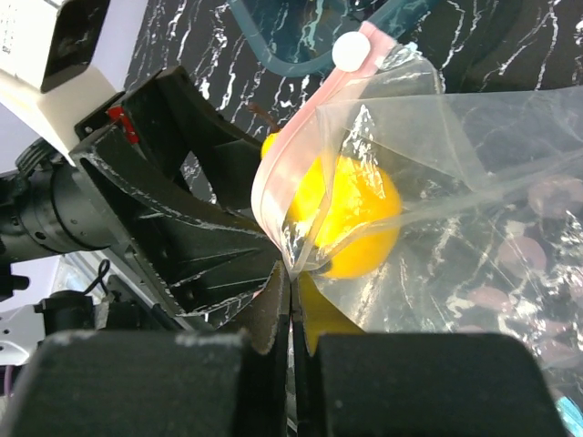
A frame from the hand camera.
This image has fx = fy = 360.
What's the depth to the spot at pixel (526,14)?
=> About 29.5 cm.
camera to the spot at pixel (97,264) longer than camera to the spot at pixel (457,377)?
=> Yep.
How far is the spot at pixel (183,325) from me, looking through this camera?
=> About 51.3 cm.
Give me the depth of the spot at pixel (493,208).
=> About 27.0 cm.
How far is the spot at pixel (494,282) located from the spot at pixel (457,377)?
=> About 27.8 cm.
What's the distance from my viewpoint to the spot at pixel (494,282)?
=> About 27.0 cm.
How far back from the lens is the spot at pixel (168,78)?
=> About 20.5 cm.
